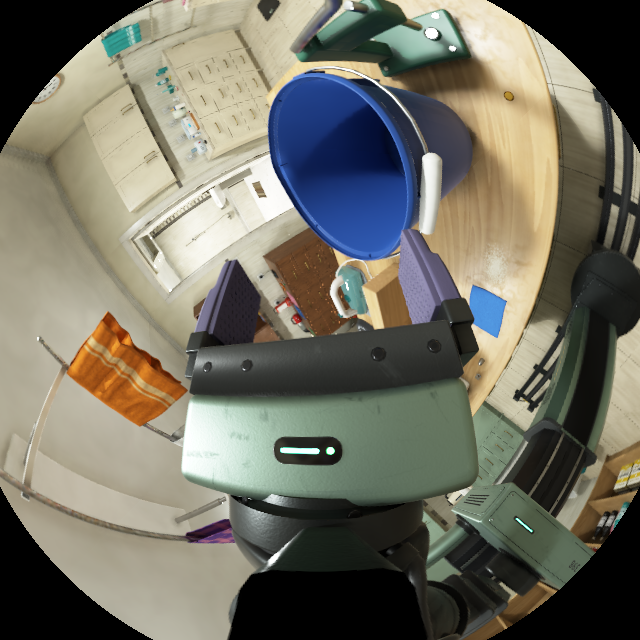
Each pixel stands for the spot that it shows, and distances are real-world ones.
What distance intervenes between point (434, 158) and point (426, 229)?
3.05 inches

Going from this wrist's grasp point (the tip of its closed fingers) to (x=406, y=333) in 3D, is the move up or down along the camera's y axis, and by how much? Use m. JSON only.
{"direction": "down", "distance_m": 0.037}

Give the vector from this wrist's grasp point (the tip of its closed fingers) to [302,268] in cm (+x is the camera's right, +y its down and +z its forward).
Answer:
(-21.0, -58.3, 241.6)

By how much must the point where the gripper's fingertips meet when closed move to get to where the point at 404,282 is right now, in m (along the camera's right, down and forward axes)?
(0.047, 0.011, -0.010)

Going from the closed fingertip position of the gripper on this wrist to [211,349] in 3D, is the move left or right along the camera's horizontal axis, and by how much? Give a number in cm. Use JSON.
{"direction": "left", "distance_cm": 4.3}

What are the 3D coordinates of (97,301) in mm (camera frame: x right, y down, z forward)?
(-2091, -174, 1270)

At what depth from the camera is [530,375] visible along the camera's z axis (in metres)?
1.147

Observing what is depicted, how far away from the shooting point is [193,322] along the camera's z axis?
2545 mm

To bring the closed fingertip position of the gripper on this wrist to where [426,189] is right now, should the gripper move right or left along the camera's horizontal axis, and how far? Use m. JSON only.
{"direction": "right", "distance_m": 0.097}

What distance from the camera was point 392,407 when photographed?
53 mm

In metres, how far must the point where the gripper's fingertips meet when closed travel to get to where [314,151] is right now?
0.342

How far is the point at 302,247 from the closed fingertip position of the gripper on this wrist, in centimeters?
243.4

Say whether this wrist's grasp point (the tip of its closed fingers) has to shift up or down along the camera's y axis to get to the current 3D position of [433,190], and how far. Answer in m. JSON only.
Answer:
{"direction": "up", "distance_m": 0.085}

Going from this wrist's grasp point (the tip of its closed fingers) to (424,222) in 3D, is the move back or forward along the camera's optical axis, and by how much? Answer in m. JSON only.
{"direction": "forward", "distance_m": 0.061}

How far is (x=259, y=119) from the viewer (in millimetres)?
1440

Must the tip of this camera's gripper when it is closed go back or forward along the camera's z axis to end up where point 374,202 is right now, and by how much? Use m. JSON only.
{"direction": "forward", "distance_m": 0.251}

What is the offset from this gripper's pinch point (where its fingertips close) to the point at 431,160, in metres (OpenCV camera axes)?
(0.093, -0.103, 0.005)

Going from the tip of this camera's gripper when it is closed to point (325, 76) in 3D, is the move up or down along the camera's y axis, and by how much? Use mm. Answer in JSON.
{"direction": "up", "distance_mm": 195}
